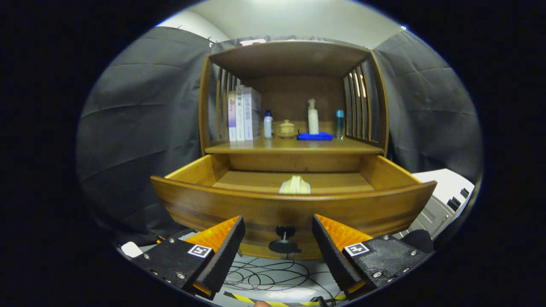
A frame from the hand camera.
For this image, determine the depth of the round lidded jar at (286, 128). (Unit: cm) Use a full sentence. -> The range from the camera to the round lidded jar at (286, 128) is 55.2 centimetres.
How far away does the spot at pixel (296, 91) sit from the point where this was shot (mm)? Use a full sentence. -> The camera is separated from the spot at pixel (296, 91) by 611 millimetres.
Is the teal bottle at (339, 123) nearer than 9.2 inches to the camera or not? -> nope
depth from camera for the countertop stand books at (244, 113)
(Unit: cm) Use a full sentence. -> The estimated depth of the countertop stand books at (244, 113) from the camera is 51.3 centimetres.
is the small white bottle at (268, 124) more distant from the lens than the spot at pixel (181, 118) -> nope
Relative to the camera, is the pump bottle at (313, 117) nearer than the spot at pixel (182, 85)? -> yep
